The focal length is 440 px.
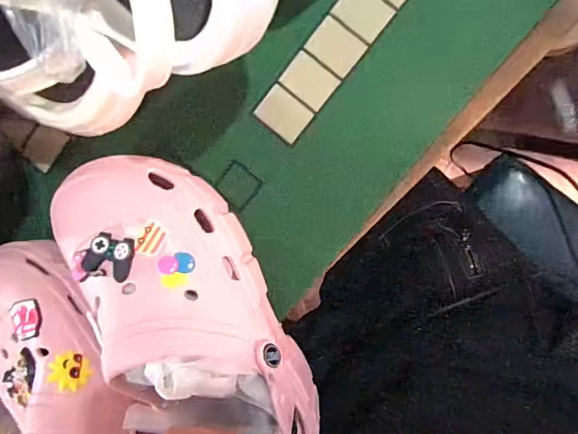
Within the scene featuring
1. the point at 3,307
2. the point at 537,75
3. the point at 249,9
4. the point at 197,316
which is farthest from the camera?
the point at 537,75

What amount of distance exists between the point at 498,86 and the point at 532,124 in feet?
2.380

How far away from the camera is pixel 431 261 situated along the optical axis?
44.0 cm

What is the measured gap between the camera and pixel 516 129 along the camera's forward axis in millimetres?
957

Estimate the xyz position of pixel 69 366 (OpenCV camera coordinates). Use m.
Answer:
(-0.147, 0.100, 0.287)

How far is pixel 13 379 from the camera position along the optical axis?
31.6 centimetres

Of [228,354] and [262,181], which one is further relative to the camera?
[262,181]

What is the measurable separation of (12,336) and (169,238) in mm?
138

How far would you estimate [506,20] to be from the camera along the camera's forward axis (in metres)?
0.333

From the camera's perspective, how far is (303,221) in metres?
0.358

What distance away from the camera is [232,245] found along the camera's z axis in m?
0.314

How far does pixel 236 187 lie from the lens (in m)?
0.360

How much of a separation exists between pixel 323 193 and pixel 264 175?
50 mm

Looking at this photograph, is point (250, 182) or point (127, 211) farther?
point (250, 182)

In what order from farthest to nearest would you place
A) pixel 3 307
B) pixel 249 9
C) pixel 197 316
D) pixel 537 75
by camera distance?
pixel 537 75
pixel 3 307
pixel 197 316
pixel 249 9

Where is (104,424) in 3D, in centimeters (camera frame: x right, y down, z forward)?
(-13.2, 14.8, 30.4)

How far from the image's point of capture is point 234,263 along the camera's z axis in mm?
307

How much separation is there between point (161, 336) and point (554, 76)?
3.191 feet

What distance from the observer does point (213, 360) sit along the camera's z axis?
0.257m

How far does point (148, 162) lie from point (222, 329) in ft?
0.418

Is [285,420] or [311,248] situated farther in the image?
[311,248]

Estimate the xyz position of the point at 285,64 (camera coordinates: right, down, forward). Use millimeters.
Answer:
(-3, -115, 351)

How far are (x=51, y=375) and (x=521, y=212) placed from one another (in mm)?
524
